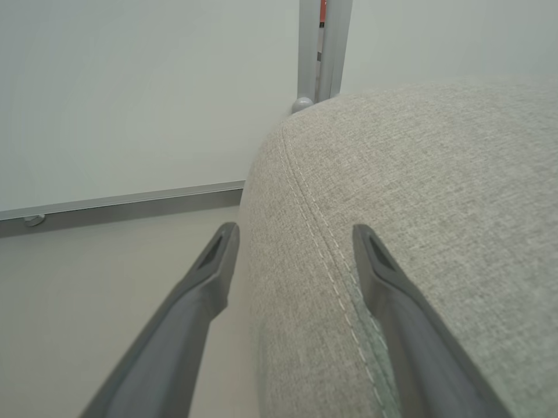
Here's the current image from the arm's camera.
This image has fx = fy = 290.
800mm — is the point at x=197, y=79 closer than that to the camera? Yes.
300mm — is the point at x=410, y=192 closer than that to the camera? Yes.
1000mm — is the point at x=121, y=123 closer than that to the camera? Yes.
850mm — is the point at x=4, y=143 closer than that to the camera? Yes.
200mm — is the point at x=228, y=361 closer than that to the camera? No.
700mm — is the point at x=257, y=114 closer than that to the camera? Yes.
